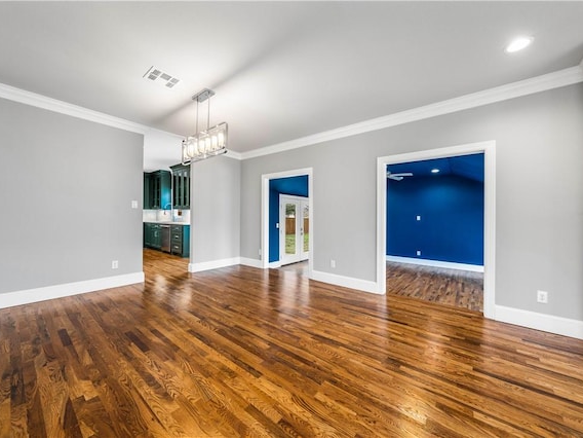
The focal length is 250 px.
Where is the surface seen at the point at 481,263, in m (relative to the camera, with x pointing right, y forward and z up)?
(4.40, 5.54, -1.03)

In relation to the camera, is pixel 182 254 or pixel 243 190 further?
pixel 182 254

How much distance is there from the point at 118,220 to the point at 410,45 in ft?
15.2

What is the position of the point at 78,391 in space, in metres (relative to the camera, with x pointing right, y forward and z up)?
(-1.44, 1.72, -1.17)

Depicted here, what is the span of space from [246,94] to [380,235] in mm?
2722

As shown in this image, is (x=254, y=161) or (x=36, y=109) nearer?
(x=36, y=109)

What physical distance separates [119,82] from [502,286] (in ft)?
16.5

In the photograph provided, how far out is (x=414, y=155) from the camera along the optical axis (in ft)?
11.2

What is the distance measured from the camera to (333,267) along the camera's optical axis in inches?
171

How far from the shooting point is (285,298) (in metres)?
3.61

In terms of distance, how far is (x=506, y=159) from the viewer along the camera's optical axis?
9.07 ft

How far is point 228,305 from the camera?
3.32 meters

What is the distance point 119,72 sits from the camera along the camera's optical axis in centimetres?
268

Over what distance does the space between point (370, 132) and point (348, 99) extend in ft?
2.96

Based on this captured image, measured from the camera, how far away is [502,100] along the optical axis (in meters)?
2.79

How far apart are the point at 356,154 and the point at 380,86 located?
1.29m

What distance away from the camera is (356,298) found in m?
3.60

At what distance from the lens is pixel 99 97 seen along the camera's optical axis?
130 inches

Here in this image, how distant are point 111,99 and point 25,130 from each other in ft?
3.82

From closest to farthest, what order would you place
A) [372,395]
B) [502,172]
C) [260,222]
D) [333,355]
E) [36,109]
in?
[372,395] → [333,355] → [502,172] → [36,109] → [260,222]

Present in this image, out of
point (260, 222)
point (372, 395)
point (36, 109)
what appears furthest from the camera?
point (260, 222)

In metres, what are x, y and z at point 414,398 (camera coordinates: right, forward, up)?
(0.82, 1.61, -1.19)

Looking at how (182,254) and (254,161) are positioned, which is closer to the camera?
(254,161)
